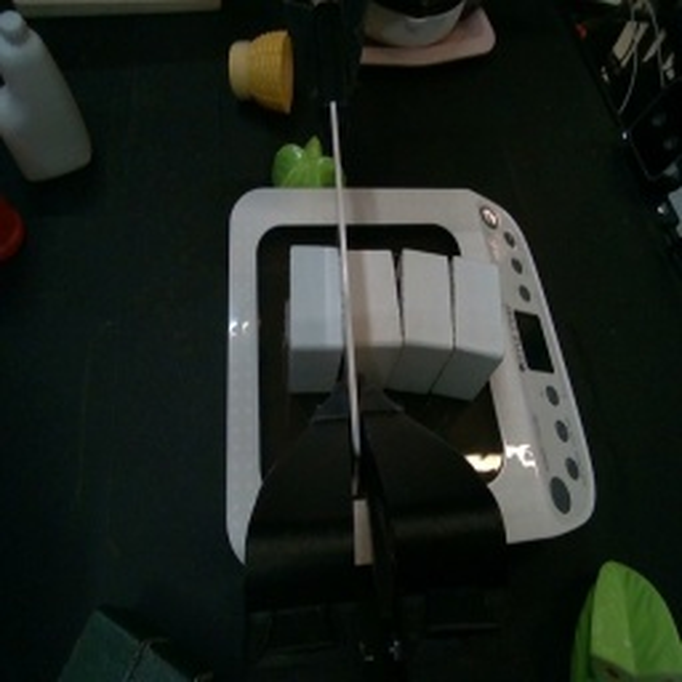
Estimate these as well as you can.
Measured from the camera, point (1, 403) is 191 mm away.
